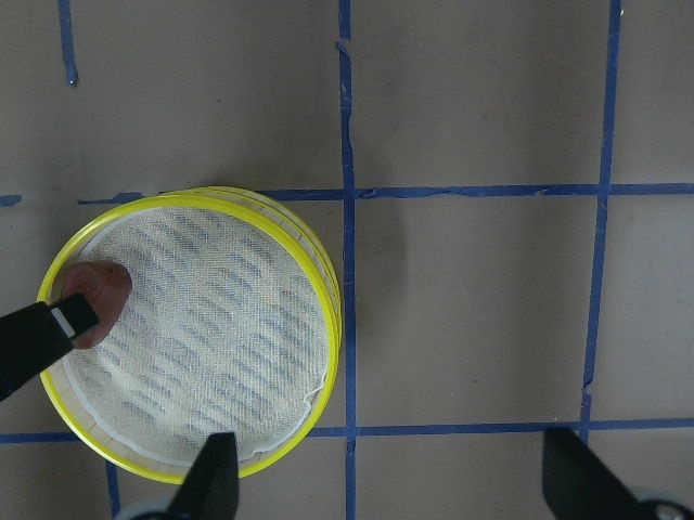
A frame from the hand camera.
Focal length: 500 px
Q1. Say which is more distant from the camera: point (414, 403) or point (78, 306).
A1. Point (414, 403)

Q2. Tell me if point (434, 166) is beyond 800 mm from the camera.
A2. No

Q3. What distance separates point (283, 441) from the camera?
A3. About 388 mm

